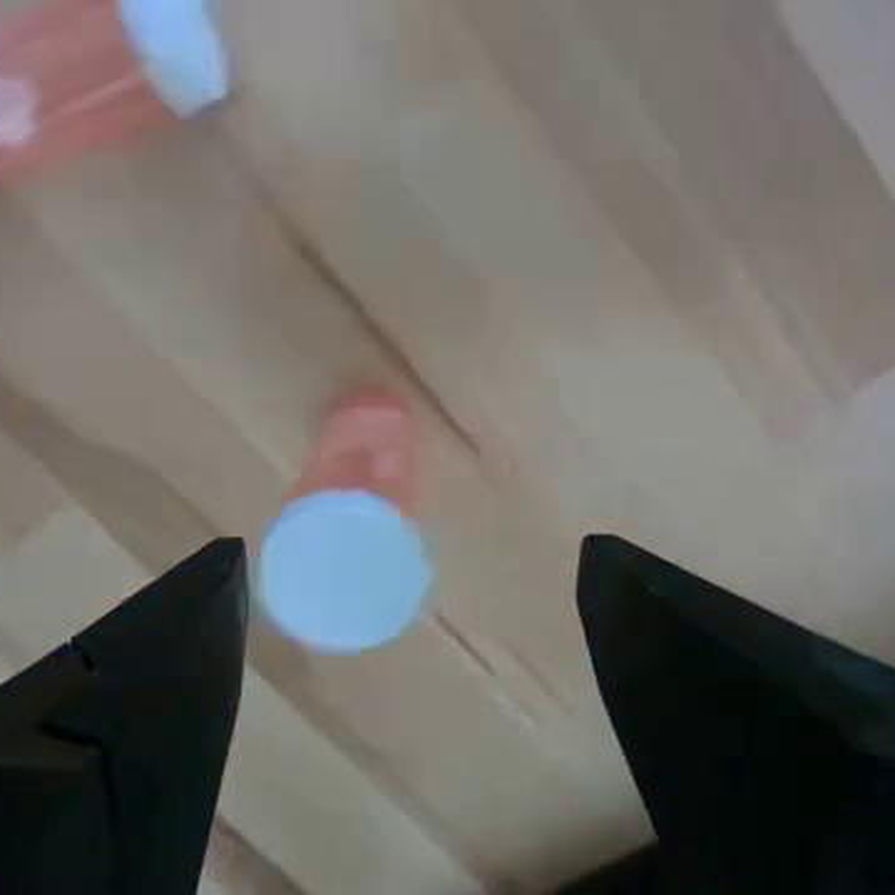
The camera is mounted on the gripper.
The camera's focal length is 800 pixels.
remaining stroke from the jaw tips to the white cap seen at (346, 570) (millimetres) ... 15
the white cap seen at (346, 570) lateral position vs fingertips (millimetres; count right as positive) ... -12
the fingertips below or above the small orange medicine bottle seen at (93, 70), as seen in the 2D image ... below
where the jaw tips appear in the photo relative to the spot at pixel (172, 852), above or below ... above
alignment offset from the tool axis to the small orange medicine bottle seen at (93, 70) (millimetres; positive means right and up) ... [-63, 69]
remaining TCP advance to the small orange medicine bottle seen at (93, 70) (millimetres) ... 78
